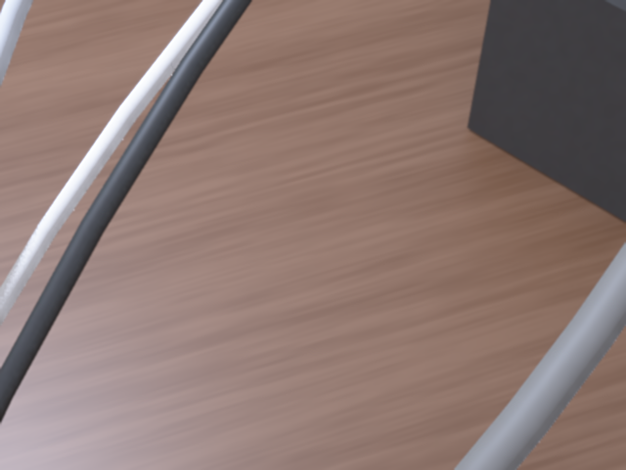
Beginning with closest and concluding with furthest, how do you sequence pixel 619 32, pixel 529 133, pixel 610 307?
pixel 610 307 < pixel 619 32 < pixel 529 133

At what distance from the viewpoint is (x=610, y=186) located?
481 millimetres

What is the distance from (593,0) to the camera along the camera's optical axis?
41.3 centimetres

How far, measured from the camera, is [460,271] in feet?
1.574

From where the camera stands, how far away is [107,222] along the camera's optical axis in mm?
175

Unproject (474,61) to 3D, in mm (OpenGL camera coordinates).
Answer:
(81, 87, -546)

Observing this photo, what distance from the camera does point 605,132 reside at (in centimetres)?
45.9

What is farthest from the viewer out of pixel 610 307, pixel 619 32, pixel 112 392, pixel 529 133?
pixel 529 133

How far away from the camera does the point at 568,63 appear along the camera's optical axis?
445 millimetres

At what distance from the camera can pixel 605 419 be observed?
1.450ft

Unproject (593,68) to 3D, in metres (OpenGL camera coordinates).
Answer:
(0.112, 0.067, -0.438)

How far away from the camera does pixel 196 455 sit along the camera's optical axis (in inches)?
17.10

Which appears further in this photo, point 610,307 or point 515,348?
point 515,348

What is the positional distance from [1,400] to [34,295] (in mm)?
308

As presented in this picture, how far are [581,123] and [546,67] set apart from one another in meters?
0.030

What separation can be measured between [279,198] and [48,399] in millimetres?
137

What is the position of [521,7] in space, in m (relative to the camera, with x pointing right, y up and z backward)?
(0.084, 0.092, -0.441)

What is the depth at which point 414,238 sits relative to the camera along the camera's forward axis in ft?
1.605

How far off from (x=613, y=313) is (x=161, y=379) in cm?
23.2

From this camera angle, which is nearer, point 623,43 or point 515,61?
point 623,43

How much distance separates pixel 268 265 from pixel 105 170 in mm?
93

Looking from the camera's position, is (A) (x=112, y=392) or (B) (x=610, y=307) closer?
(B) (x=610, y=307)

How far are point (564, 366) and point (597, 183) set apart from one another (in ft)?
0.770
